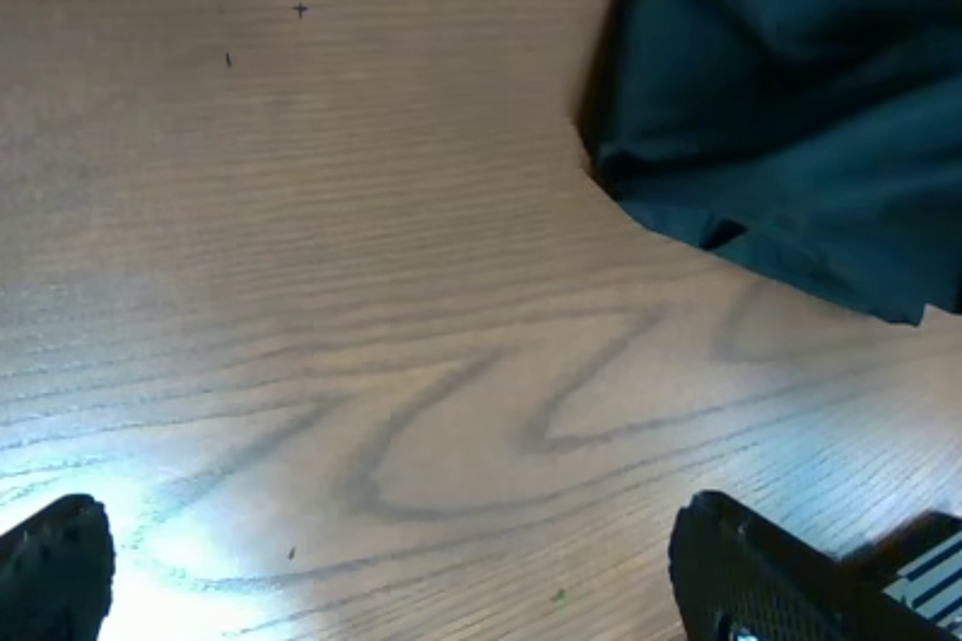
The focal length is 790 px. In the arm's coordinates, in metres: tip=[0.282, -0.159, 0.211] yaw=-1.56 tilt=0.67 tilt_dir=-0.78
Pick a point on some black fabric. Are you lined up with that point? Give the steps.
Black fabric: pixel (881, 133)
Going straight down, the gripper lands at: (96, 346)
Offset right in the image: about 0.346 m
Offset up in the image: about 0.097 m
Image right, in the arm's axes = (cos(yaw), sin(yaw)) = (cos(-1.56), sin(-1.56)) = (0.011, -1.000)
Image up, in the arm's axes = (-sin(yaw), cos(yaw)) = (1.000, 0.011)
Move = offset right * image right + offset up * image up = 0.346 * (0.011, -1.000) + 0.097 * (1.000, 0.011) = (0.101, -0.345) m
Target = tip + move = (0.282, -0.159) + (0.101, -0.345) = (0.383, -0.504) m
Length of the move = sqrt(0.101^2 + (-0.345)^2) = 0.359 m
Lined up (within 0.02 m)? 0.359 >= 0.02, so no
